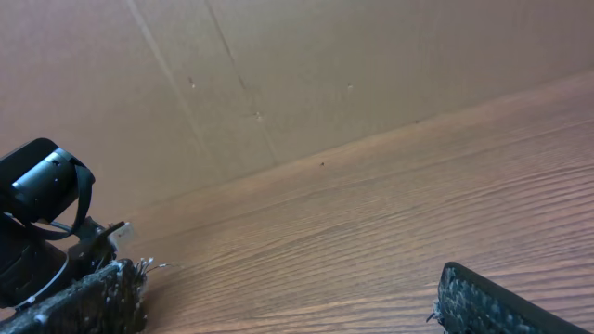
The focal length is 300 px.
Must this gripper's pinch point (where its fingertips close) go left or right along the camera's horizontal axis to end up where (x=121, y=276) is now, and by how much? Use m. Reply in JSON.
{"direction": "left", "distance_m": 0.048}

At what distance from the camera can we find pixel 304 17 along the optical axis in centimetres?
53.1

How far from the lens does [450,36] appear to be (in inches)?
20.56

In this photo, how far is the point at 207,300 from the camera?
0.375m

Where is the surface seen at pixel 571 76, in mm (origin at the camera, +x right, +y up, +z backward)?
(478, 153, -516)

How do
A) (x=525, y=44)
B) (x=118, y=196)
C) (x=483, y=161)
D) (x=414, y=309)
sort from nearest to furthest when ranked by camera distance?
(x=414, y=309) → (x=483, y=161) → (x=525, y=44) → (x=118, y=196)

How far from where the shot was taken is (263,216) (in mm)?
498

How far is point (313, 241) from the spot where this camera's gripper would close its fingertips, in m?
0.308

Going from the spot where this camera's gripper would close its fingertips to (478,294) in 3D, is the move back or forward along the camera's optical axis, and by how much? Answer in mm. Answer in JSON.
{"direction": "back", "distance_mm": 18}

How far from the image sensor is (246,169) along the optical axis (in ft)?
2.220

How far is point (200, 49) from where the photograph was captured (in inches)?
22.58

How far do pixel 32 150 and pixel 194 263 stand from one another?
0.255m

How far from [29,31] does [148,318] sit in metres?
0.608

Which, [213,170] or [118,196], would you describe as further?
[118,196]

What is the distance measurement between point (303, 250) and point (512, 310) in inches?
13.08

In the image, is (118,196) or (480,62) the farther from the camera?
(118,196)

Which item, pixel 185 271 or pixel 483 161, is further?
pixel 185 271

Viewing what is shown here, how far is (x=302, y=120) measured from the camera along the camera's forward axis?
0.614 m

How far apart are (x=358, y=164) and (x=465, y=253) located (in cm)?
25.6

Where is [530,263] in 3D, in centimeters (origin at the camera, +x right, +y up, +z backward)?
(20.5, -8.5, -26.0)

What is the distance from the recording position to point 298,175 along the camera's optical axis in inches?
22.81

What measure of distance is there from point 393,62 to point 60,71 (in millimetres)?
671

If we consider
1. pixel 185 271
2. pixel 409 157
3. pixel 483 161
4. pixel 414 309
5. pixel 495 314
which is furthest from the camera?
pixel 409 157

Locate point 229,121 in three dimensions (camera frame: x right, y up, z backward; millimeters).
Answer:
(-136, 93, -630)

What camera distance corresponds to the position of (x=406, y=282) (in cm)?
29.0

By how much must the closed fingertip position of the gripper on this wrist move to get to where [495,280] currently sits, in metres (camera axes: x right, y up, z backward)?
(0.174, -0.065, -0.163)

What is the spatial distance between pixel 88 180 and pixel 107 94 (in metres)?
0.405
